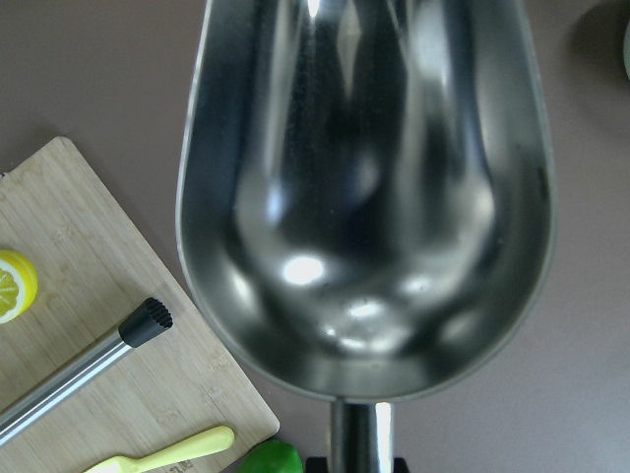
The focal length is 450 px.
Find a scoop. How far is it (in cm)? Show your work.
Location: (366, 196)
Edges: (177, 236), (551, 236)
Span in pixels = 551 − 177 = 374 px
Real span ≈ 16.2 cm
Depth = focal length × real span ÷ span in pixels = 450 × 16.2 ÷ 374 = 19.5 cm
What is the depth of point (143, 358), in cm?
40.7
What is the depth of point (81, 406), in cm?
41.1
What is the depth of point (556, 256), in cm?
41.3
